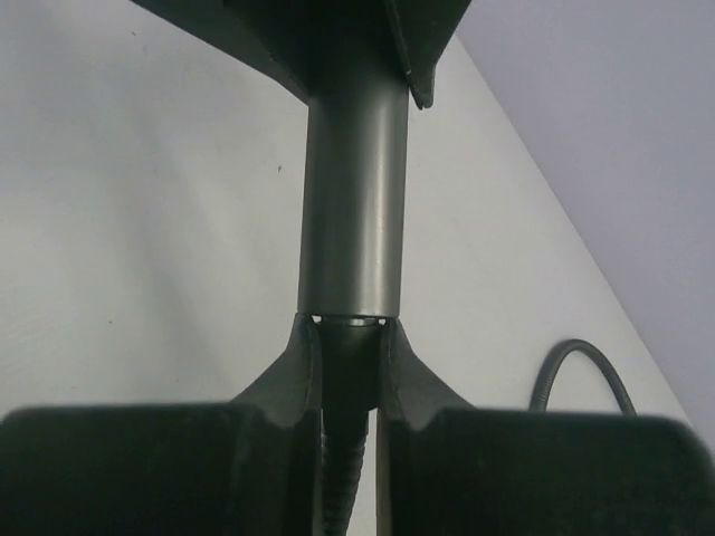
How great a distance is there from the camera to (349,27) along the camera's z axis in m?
0.125

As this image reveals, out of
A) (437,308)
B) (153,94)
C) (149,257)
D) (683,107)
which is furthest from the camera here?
(683,107)

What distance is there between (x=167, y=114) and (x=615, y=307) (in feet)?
2.087

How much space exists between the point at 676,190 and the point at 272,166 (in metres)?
0.504

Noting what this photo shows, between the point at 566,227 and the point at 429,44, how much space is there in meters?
0.593

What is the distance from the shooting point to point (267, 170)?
349 mm

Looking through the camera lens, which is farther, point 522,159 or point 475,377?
point 522,159

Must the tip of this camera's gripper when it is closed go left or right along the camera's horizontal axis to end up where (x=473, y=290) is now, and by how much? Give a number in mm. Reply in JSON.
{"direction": "right", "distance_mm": 123}

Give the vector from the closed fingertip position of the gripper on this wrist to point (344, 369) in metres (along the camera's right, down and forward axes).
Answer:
(-0.002, 0.010, -0.032)

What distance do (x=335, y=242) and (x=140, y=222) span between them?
0.659 feet

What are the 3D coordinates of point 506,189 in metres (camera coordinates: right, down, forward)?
(0.196, -0.100, 0.567)

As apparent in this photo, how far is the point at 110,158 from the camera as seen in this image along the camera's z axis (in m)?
0.277

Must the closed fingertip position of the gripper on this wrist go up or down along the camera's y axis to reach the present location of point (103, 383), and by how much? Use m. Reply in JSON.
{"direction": "down", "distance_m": 0.046}

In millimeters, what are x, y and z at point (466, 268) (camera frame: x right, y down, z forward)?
(115, 3, 458)

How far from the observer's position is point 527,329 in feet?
1.613

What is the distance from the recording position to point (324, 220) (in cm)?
12.4

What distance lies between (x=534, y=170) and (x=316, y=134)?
58.6 cm

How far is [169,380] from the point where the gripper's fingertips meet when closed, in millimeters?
157

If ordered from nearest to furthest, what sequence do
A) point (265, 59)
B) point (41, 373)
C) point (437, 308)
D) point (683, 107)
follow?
1. point (265, 59)
2. point (41, 373)
3. point (437, 308)
4. point (683, 107)

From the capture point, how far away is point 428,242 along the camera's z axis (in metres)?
0.436

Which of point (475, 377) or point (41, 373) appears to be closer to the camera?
point (41, 373)

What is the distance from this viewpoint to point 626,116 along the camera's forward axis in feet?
1.787

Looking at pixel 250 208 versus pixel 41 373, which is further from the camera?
pixel 250 208

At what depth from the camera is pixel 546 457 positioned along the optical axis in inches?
1.24

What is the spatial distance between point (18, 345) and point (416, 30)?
0.774 feet

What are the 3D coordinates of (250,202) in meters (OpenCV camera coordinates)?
(-0.080, -0.048, 0.328)

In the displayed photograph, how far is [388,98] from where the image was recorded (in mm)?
128
